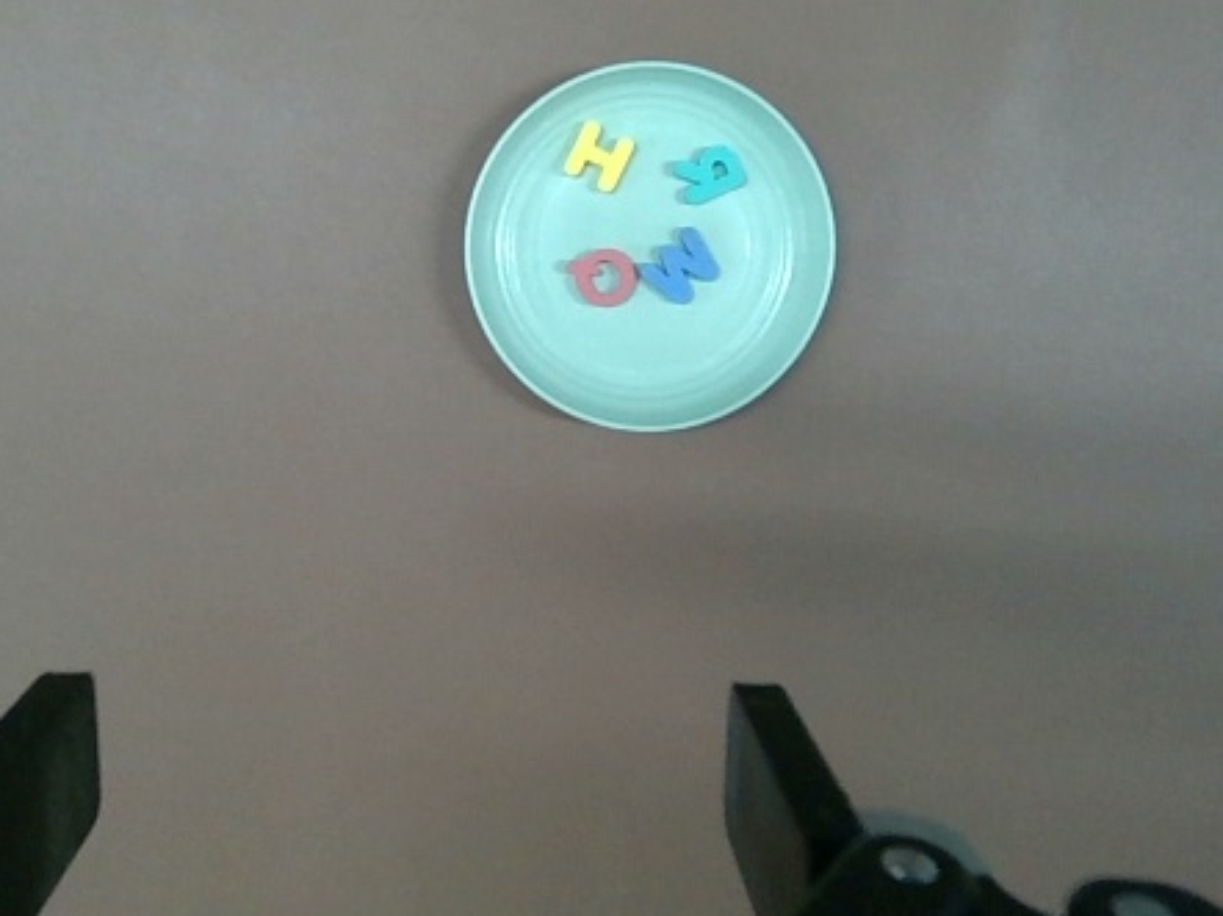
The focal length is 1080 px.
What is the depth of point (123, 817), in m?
0.629
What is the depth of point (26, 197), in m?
0.604
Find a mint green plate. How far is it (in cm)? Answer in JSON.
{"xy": [648, 366], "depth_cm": 60.2}
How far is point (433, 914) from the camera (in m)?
0.633
